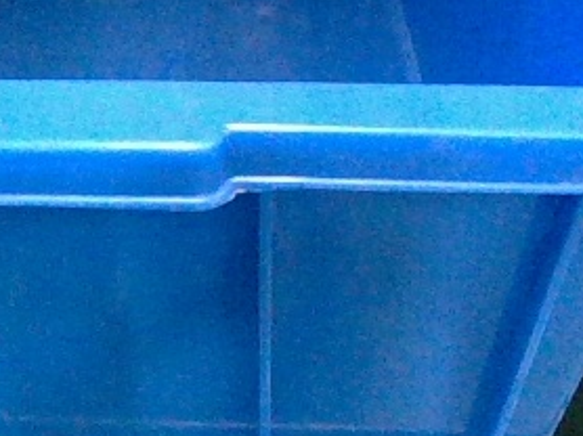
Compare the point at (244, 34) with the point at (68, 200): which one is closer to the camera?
The point at (68, 200)
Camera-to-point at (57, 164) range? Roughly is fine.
15 centimetres
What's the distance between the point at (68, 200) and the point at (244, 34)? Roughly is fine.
37 centimetres
